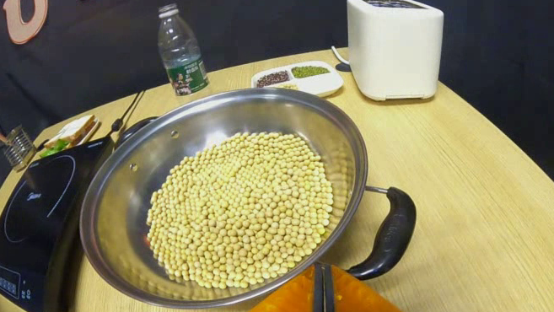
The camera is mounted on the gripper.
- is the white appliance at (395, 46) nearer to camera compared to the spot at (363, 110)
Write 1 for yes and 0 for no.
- 1
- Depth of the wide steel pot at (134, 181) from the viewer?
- Close to 28.4 cm.
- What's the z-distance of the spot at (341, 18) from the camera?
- About 63.6 cm.
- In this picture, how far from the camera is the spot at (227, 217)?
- The camera is 24.4 cm from the spot at (227, 217).
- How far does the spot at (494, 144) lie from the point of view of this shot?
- About 26.0 cm.
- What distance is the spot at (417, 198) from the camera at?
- 23.3 cm.
